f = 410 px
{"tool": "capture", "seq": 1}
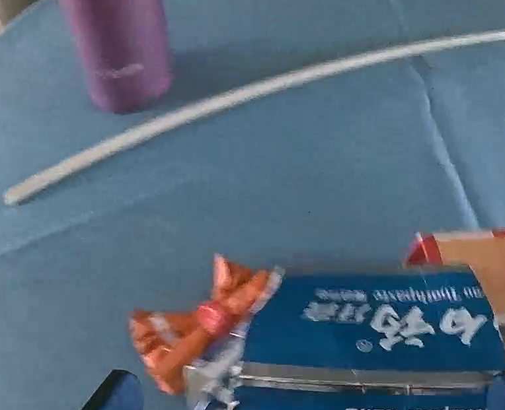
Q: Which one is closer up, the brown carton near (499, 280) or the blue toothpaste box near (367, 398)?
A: The blue toothpaste box.
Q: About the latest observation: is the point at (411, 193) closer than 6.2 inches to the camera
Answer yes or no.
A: No.
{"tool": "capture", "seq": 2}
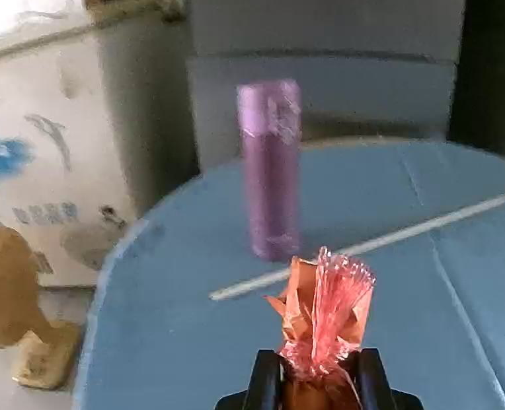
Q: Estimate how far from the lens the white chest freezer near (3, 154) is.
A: 40.4 inches.
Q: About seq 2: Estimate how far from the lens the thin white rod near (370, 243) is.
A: 20.3 inches.
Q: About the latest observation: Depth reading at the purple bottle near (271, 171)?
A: 17.5 inches.
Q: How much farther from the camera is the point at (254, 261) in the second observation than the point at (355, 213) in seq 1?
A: 11.9 inches.
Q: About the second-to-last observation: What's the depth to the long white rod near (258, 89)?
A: 10.2 inches.
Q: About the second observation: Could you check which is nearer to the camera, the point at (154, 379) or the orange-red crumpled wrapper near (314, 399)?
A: The orange-red crumpled wrapper near (314, 399).
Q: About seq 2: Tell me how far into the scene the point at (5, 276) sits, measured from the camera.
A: 37.2 inches.
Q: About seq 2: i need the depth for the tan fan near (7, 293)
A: 37.3 inches.
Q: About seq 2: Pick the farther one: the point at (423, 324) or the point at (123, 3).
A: The point at (123, 3).
